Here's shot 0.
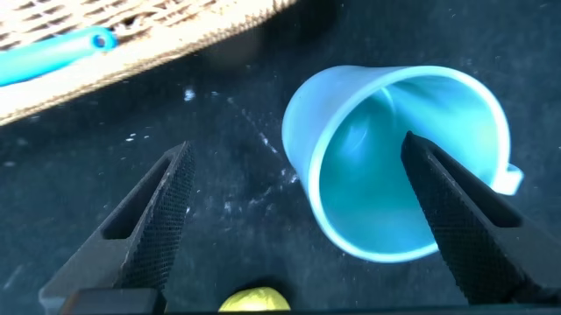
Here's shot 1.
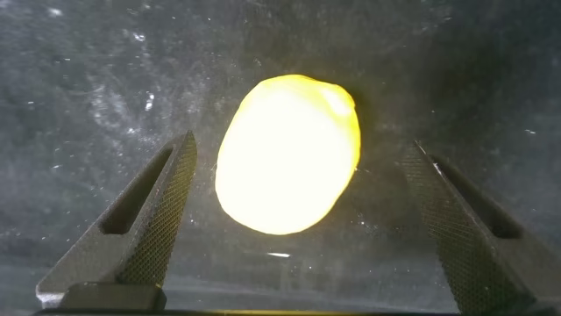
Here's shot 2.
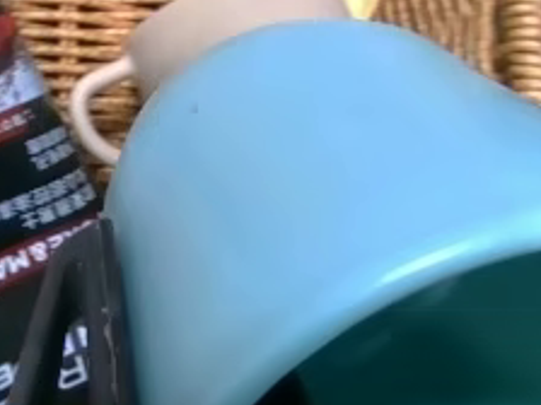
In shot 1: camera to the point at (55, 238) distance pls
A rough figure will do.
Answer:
25 centimeters
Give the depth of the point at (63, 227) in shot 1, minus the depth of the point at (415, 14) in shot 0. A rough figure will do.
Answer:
6 centimeters
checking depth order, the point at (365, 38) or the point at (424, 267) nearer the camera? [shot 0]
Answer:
the point at (365, 38)
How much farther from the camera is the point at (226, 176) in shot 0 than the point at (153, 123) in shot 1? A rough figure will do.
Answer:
3 centimeters
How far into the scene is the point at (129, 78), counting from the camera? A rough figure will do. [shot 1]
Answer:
15 centimeters
